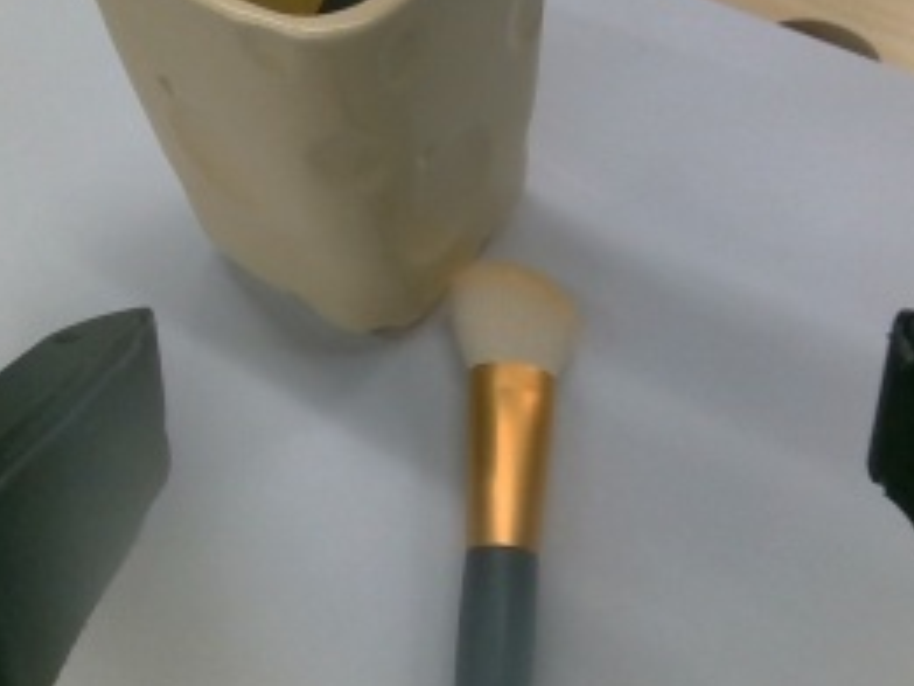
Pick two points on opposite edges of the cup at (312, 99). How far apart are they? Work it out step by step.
Actual size ≈ 9.5 cm
Opposite edges: (141, 99), (534, 99)
Size in the image = 534 - 141 = 393 px
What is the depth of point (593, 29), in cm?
29.3
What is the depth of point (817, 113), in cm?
26.6
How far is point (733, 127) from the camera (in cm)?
26.3
